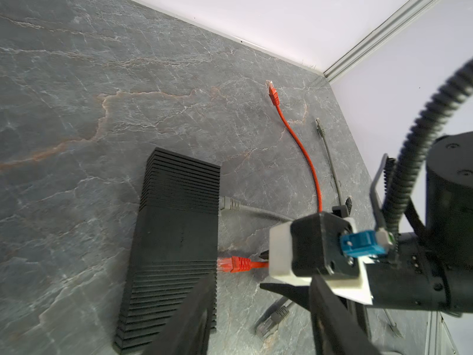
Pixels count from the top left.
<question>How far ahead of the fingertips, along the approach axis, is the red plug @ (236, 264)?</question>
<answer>Along the tool axis, the red plug @ (236, 264) sits beyond the tool tip by 8.8cm.</answer>
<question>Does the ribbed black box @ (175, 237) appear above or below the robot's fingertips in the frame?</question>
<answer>In the frame, the ribbed black box @ (175, 237) is above the robot's fingertips.</answer>
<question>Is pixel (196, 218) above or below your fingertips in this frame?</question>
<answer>Pixel (196, 218) appears above the fingertips in the frame.</answer>
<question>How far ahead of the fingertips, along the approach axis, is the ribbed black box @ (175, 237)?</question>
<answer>Along the tool axis, the ribbed black box @ (175, 237) sits beyond the tool tip by 6.5cm.</answer>
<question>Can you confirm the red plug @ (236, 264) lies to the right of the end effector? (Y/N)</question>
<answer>N</answer>
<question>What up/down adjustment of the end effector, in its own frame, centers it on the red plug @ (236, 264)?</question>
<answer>The TCP, moving up or down in the tool frame to center on the red plug @ (236, 264), needs to go 8.6cm down.</answer>
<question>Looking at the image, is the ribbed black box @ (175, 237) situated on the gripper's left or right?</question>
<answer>The lateral correction needed for the ribbed black box @ (175, 237) is to the left.</answer>
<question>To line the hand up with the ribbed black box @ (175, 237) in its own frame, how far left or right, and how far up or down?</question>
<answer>Aligning the claw with the ribbed black box @ (175, 237) in the gripper frame takes 6.7cm to the left and 2.9cm down.</answer>
